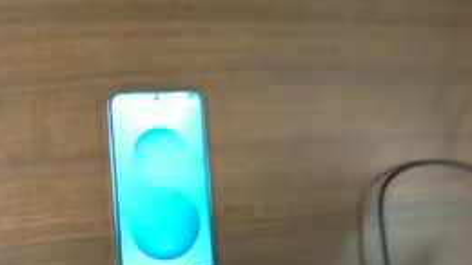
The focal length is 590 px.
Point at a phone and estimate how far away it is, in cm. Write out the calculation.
Position in the image: (162, 175)
Opposite edges: (112, 197), (210, 189)
Size in the image = √((210 − 112)² + (197 − 189)²) = 98 px
True size ≈ 7.1 cm
Depth = focal length × true size / size in the image = 590 × 7.1 / 98 = 42.7 cm
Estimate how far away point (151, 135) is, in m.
0.42
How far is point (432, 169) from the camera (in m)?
0.51
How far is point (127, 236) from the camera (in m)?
0.41
